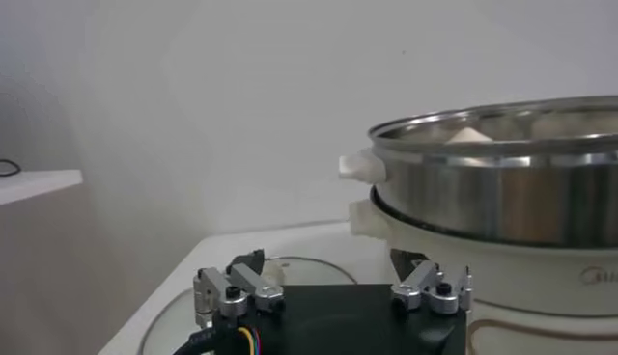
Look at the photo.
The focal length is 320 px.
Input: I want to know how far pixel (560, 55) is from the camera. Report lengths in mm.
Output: About 569 mm.
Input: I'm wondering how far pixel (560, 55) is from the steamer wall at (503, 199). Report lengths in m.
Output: About 0.536 m.
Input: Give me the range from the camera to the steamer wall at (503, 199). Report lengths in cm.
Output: About 21.3 cm.
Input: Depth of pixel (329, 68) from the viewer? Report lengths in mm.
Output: About 612 mm.
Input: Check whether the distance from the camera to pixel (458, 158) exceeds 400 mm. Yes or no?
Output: No.
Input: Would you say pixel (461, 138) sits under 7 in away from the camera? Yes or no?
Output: No.
